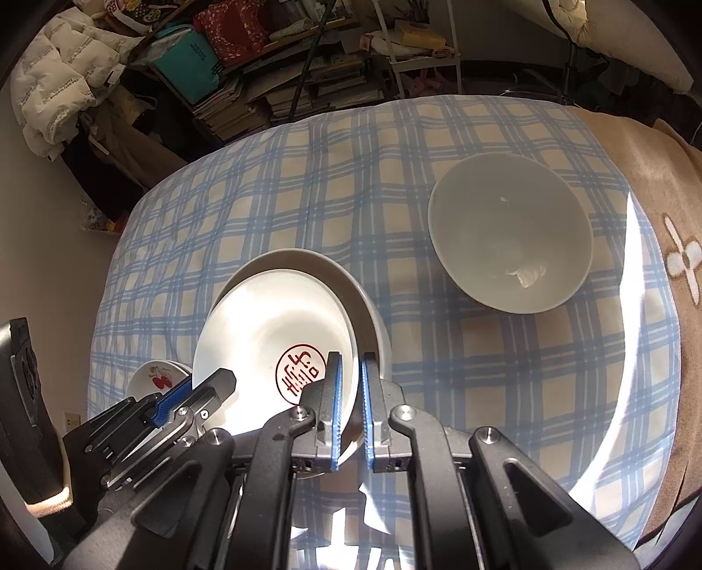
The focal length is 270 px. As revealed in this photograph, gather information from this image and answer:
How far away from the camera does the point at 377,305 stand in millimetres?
195

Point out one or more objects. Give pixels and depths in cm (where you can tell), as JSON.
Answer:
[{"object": "larger grey-rimmed plate", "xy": [364, 307], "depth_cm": 12.7}, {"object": "tan blanket", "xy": [650, 184]}, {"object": "red seal", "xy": [298, 371], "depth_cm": 16.1}, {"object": "cherry plate", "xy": [156, 377], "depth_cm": 21.3}]

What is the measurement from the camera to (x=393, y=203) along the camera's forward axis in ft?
0.72

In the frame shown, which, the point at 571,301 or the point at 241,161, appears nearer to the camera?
the point at 571,301

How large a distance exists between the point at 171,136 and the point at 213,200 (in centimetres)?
88.8

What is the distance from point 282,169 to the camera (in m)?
0.28

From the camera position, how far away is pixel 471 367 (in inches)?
6.41

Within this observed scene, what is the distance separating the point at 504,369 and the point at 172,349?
31.2 centimetres

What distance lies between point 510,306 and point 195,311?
0.27 metres

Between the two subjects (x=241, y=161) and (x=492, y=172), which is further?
(x=241, y=161)

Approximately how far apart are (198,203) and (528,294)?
1.260 ft

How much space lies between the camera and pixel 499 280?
155 mm

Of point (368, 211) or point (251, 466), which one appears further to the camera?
point (368, 211)

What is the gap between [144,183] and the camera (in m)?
0.80

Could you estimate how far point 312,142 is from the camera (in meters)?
0.29

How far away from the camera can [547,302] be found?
0.12 m

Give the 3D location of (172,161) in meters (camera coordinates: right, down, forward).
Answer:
(-0.692, -0.506, 0.801)

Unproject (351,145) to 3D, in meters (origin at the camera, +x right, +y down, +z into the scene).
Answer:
(0.001, -0.155, 0.260)
